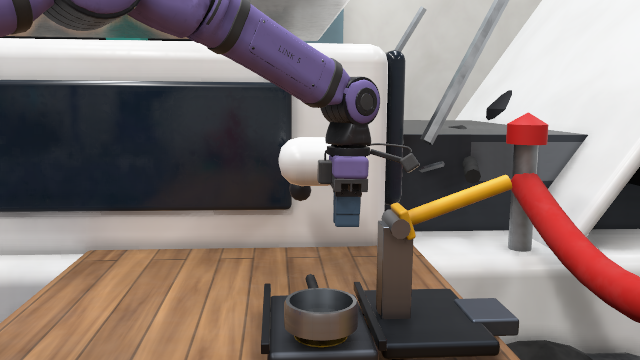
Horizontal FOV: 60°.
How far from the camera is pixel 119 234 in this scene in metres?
1.384

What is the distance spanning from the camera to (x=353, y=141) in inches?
33.44

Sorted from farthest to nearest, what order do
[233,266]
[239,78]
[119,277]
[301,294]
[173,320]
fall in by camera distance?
[239,78], [233,266], [119,277], [173,320], [301,294]

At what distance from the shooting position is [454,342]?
2.700 ft

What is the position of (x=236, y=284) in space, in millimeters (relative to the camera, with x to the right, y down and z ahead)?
(-173, 216, 1140)

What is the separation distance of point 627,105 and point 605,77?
0.238 meters

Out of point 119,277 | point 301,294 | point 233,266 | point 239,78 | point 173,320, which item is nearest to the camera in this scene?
point 301,294

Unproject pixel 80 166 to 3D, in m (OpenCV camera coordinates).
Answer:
(-0.579, -0.033, 1.332)

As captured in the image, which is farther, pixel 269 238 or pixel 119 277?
pixel 269 238

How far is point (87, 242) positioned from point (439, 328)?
36.54 inches

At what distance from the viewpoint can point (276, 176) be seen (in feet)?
4.508

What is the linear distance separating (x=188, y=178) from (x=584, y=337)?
108.8cm

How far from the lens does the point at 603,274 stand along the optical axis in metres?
1.045

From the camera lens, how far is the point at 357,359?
777 mm

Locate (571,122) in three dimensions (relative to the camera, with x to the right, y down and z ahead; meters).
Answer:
(0.811, -0.185, 1.776)

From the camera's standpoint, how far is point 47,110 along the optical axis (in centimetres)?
130.6

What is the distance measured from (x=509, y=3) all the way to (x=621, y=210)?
8.092ft

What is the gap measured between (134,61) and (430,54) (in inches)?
109.30

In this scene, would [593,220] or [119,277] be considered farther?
[593,220]

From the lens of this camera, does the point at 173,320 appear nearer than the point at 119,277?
Yes

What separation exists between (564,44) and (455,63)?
160.2 centimetres

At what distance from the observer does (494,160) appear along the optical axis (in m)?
1.631

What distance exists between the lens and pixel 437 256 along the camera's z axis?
139.7 centimetres
